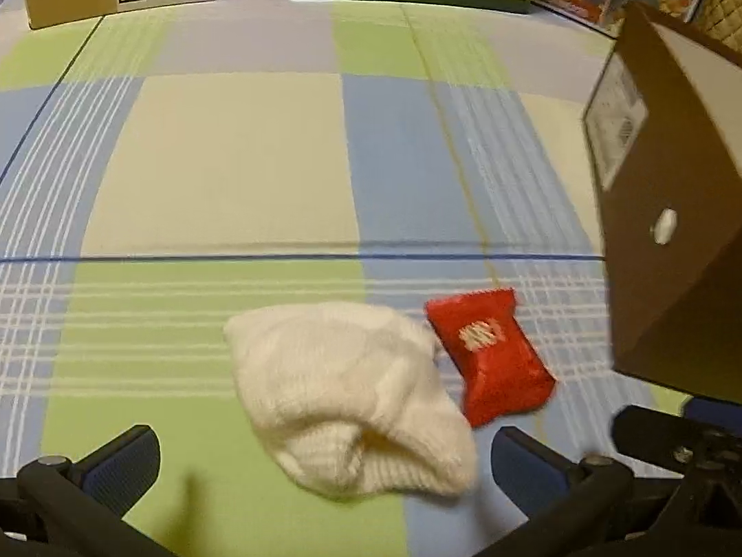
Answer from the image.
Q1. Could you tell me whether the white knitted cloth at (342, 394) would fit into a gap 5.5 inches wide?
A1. Yes

